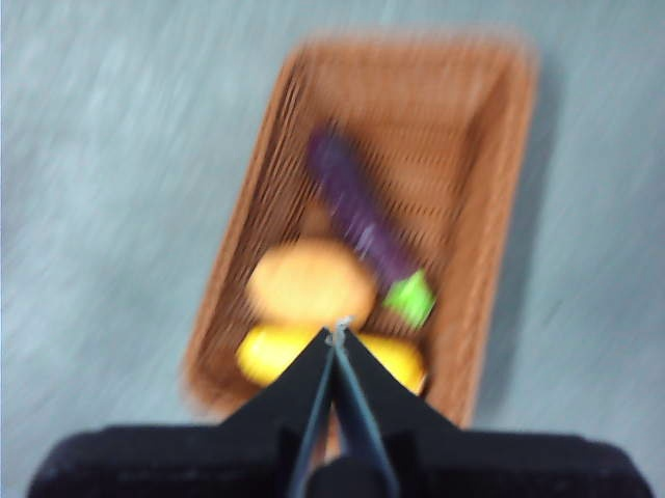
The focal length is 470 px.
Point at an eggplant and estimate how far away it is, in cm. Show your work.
Pixel: (334, 165)
Edges: (313, 134), (422, 324)
Size in the image = √((422 − 313)² + (324 − 134)²) = 219 px
Actual size ≈ 17.2 cm
Depth = focal length × actual size / size in the image = 470 × 17.2 / 219 = 36.9 cm
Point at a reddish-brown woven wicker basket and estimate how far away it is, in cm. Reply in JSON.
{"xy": [432, 109], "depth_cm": 38.8}
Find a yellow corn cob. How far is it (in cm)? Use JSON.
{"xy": [271, 347], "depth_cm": 33.0}
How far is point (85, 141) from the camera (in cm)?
50.1
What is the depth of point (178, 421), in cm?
38.0
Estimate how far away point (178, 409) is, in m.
0.383
